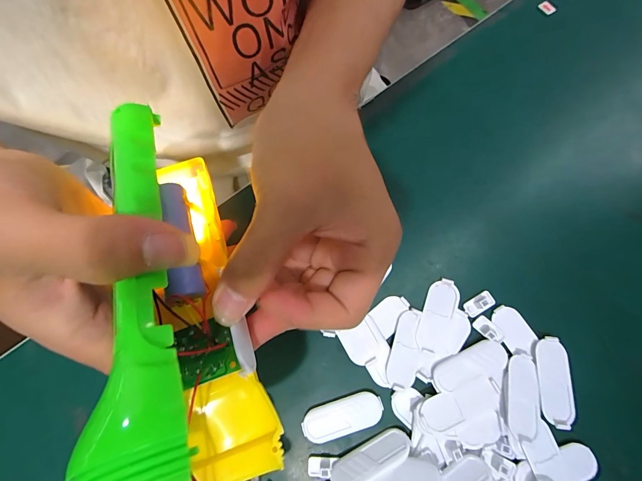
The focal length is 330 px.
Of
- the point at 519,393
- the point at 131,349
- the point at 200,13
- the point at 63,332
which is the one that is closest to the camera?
the point at 131,349

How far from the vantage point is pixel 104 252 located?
9.9cm

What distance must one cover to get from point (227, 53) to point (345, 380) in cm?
21.5

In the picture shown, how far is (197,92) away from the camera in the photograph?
0.721 ft

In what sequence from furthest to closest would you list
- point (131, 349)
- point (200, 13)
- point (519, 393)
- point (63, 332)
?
point (519, 393) > point (200, 13) > point (63, 332) > point (131, 349)

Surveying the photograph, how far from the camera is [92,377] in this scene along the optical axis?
20.8 centimetres

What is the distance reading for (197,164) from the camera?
0.19 m

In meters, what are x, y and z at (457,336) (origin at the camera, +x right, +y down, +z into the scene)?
(0.087, 0.062, 0.211)

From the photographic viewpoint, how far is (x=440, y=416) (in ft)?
0.64

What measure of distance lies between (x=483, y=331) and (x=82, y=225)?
21.9cm

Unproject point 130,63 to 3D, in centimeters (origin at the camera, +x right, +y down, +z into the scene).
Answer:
(-11.0, -10.3, 19.2)

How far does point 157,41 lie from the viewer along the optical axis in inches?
7.37

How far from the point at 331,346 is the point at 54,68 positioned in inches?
8.97

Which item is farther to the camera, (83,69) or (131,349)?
(83,69)

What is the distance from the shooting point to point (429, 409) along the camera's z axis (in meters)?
0.20

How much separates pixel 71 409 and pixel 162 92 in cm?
20.8

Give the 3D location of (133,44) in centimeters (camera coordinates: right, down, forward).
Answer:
(-10.5, -11.0, 18.5)

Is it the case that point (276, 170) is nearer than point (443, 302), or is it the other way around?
point (276, 170)

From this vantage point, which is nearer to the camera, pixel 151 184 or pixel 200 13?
pixel 151 184

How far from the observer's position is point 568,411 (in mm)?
197

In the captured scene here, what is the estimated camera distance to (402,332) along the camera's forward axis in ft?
0.70

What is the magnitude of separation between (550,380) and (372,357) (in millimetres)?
109

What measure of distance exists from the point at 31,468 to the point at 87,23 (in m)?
0.26
